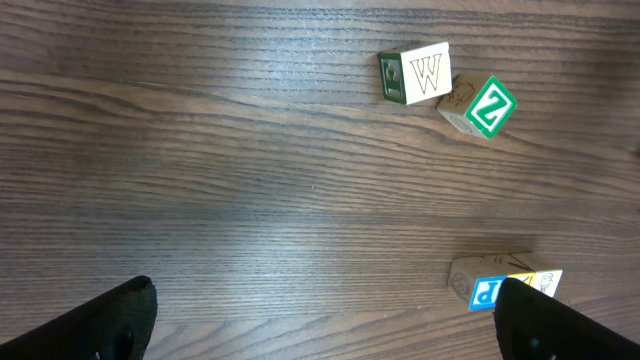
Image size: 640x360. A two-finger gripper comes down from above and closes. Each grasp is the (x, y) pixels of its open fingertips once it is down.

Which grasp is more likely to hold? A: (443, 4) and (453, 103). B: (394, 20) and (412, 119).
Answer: B

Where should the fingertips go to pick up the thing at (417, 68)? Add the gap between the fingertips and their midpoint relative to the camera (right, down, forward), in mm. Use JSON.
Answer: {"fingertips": [[400, 16], [412, 121]], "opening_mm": 64, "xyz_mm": [54, -69, 205]}

